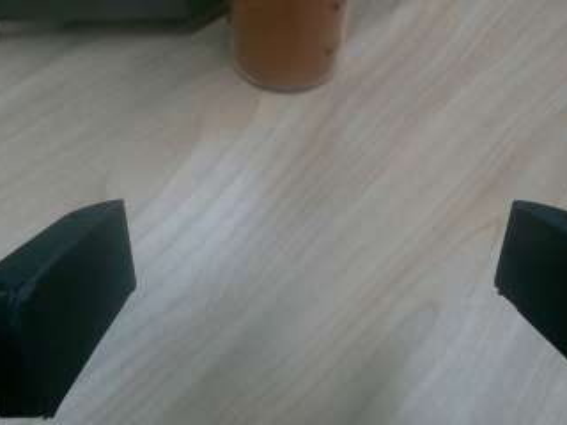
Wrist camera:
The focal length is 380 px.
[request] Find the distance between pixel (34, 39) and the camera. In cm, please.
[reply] ~18.4 cm
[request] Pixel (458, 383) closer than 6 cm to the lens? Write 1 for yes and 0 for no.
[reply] 0
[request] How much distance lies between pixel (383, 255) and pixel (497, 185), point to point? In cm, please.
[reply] ~5.8 cm
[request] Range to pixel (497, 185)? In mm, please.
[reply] ~147 mm
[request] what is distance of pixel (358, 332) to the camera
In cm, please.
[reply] ~11.5 cm
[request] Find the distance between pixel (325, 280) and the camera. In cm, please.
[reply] ~12.3 cm
